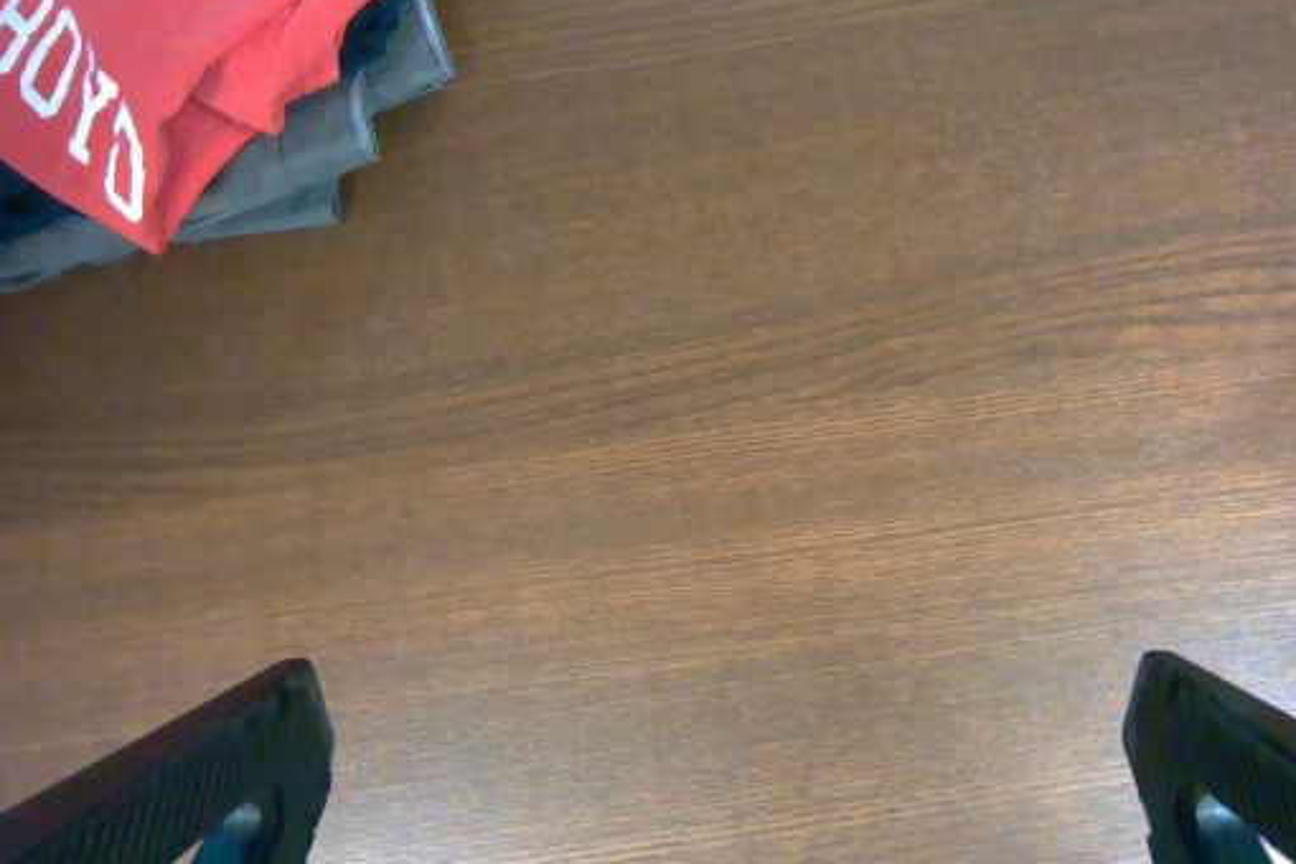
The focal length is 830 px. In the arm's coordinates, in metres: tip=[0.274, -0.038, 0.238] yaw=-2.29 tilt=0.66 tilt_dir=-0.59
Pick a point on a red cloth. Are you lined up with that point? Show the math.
Red cloth: pixel (118, 59)
Going straight down, the gripper lands at: (790, 607)
Error right in the image ≈ -0.257 m
Error up in the image ≈ 0.208 m
Image right, in the arm's axes = (cos(yaw), sin(yaw)) = (cos(-2.29), sin(-2.29)) = (-0.659, -0.752)
Image up, in the arm's axes = (-sin(yaw), cos(yaw)) = (0.752, -0.659)
Move = error right × image right + error up × image up = -0.257 × (-0.659, -0.752) + 0.208 × (0.752, -0.659) = (0.326, 0.056) m
New position = tip + move = (0.274, -0.038) + (0.326, 0.056) = (0.600, 0.018) m
Length of the move = √(0.326² + 0.056²) = 0.331 m
Lined up (within 0.02 m)? 0.331 ≥ 0.02, so no
